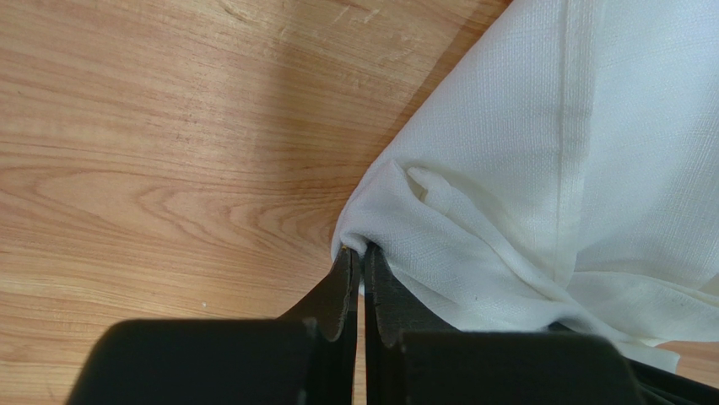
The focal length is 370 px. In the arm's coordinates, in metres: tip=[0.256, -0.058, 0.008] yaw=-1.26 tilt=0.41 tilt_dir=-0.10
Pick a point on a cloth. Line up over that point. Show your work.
Cloth: pixel (532, 202)
Going straight down, the gripper lands at: (359, 240)
Error right in the image ≈ 0.072 m
Error up in the image ≈ 0.018 m
Image right, in the arm's axes = (cos(yaw), sin(yaw)) = (cos(-1.26), sin(-1.26)) = (0.306, -0.952)
Image up, in the arm's axes = (-sin(yaw), cos(yaw)) = (0.952, 0.306)
Move = error right × image right + error up × image up = 0.072 × (0.306, -0.952) + 0.018 × (0.952, 0.306) = (0.039, -0.063) m
Goal = tip + move = (0.256, -0.058) + (0.039, -0.063) = (0.295, -0.121) m
Distance to move = √(0.039² + (-0.063)²) = 0.074 m
Lined up before the move (within 0.02 m)? 0.074 ≥ 0.02, so no
